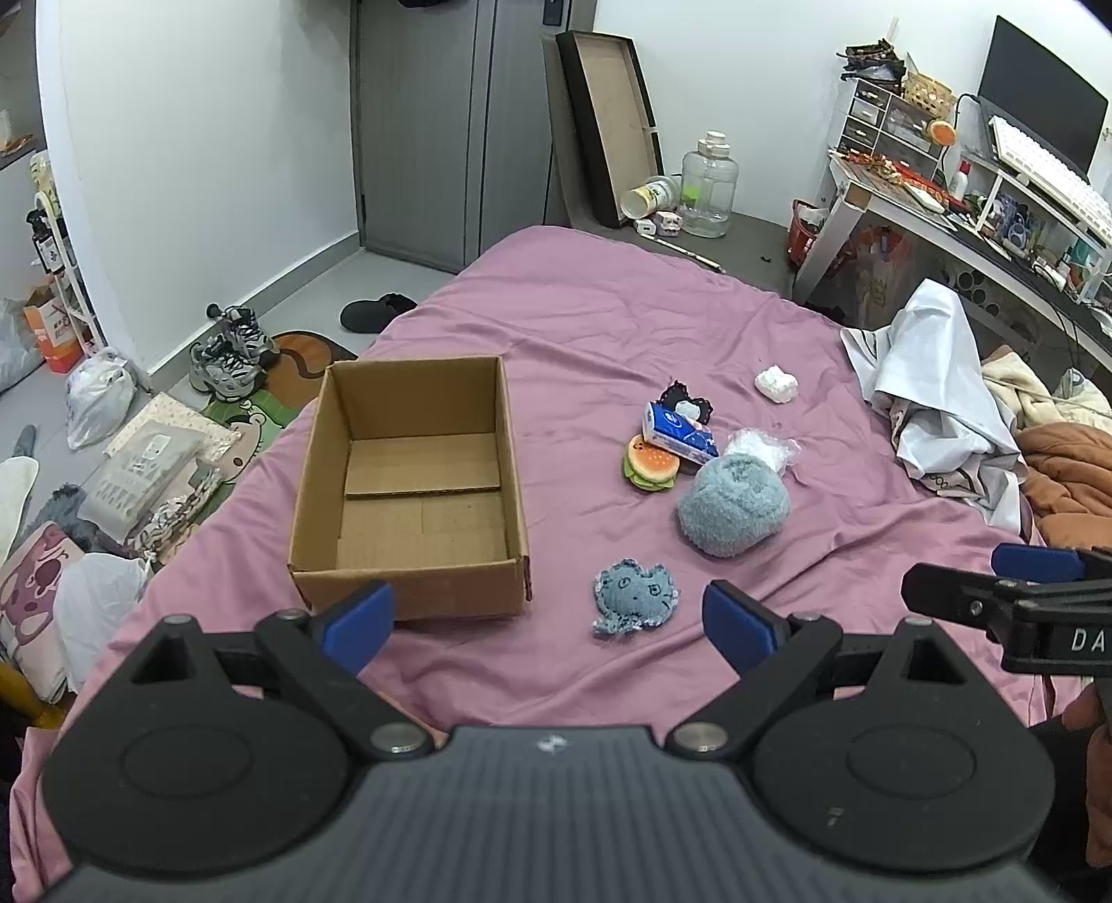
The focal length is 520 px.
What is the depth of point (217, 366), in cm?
105.7
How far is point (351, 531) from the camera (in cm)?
41.5
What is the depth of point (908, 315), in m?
0.579
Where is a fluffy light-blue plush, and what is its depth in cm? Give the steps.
Location: (735, 503)
Edges: (707, 463), (754, 544)
Size in the image = √((754 − 707)² + (544 − 463)²) = 94 px
Actual size ≈ 7.6 cm
Distance = focal length × actual size ÷ size in the image = 520 × 7.6 ÷ 94 = 42.0 cm
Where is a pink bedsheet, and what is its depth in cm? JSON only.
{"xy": [592, 324], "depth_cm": 62.8}
